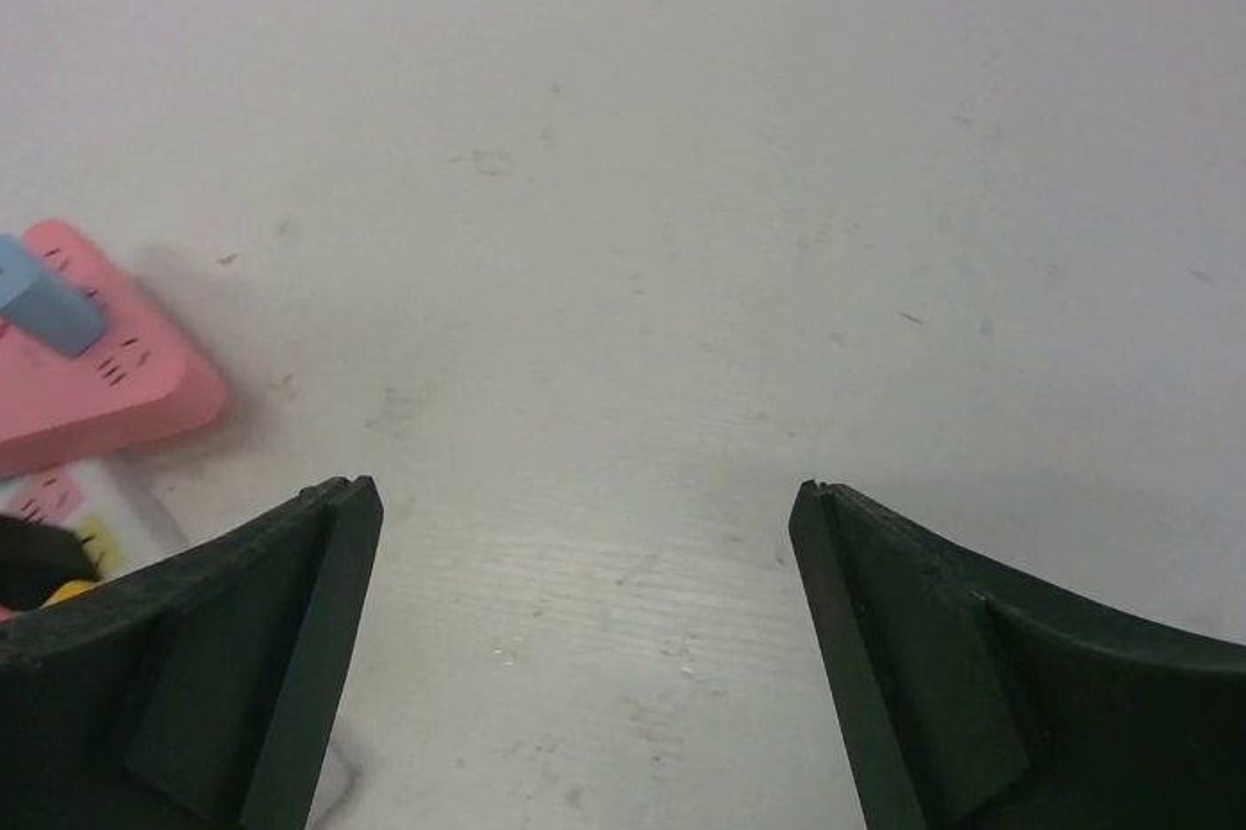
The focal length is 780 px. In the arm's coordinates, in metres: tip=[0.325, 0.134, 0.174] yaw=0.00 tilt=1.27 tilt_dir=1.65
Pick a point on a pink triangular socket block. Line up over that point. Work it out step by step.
Pink triangular socket block: at (34, 409)
Where the gripper would land: (695, 612)
Offset right in the picture ≈ -0.286 m
Offset up in the picture ≈ 0.088 m
Picture right, in the arm's axes = (cos(yaw), sin(yaw)) = (cos(0.00), sin(0.00)) = (1.000, 0.000)
Picture up, in the arm's axes = (-sin(yaw), cos(yaw)) = (0.000, 1.000)
Move = offset right × picture right + offset up × picture up = -0.286 × (1.000, 0.000) + 0.088 × (0.000, 1.000) = (-0.286, 0.088) m
New position = tip + move = (0.325, 0.134) + (-0.286, 0.088) = (0.039, 0.222) m
Distance to move = √((-0.286)² + 0.088²) = 0.299 m
Lined up before moving (within 0.02 m)? 0.299 ≥ 0.02, so no
